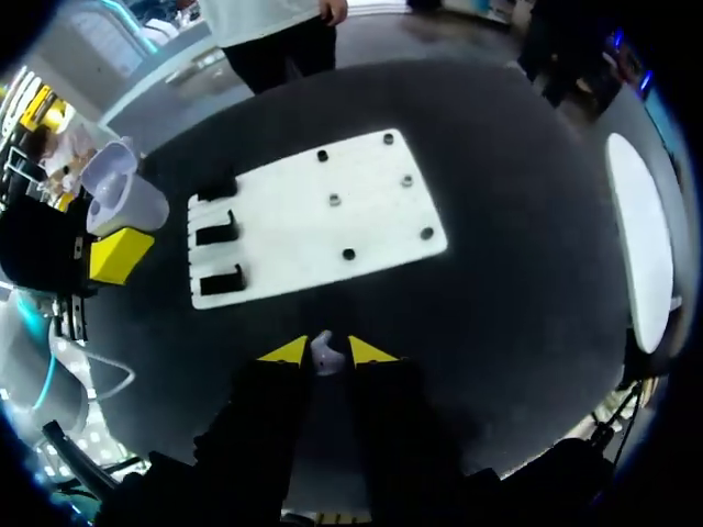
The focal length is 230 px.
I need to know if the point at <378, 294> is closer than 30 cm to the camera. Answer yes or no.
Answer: Yes
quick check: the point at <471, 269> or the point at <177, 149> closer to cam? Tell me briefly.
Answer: Pretty sure it's the point at <471, 269>.
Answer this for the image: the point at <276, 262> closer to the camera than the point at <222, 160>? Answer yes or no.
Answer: Yes
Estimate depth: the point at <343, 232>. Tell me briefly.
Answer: Maybe 23.2 cm.
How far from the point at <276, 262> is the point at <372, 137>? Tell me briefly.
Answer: Best guess: 18.2 cm.
